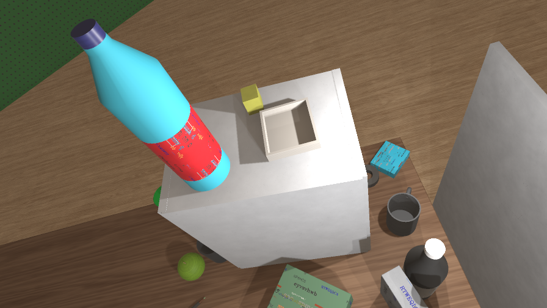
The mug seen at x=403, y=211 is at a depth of 865 millimeters.
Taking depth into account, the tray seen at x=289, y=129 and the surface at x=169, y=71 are 2456 millimeters apart.
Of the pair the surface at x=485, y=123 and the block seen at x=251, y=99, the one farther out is the surface at x=485, y=123.
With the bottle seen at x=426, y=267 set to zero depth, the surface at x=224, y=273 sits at 333 millimeters.
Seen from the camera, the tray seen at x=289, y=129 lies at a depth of 588 millimeters.
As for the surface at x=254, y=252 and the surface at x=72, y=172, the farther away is the surface at x=72, y=172.
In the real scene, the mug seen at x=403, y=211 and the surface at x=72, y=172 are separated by 2419 millimeters, point to point.
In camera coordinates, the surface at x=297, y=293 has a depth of 750 millimeters.
